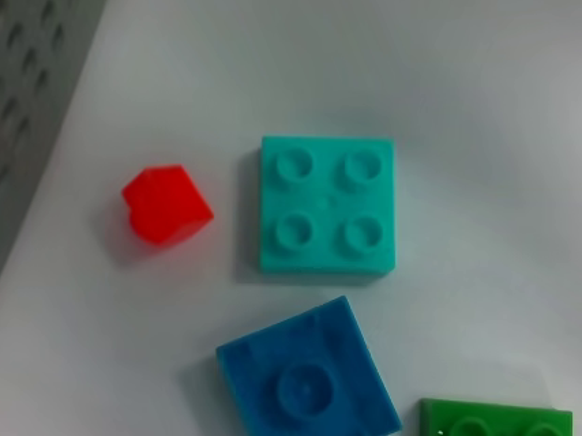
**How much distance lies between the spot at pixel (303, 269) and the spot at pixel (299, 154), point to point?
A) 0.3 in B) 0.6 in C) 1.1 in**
C

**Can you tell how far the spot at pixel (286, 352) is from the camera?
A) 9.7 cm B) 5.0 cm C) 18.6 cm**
C

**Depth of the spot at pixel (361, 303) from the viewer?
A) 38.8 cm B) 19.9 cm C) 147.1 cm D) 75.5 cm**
B

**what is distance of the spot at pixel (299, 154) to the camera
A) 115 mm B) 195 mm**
B

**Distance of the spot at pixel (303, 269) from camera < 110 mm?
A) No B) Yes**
A

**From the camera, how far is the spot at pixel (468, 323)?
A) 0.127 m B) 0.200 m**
B

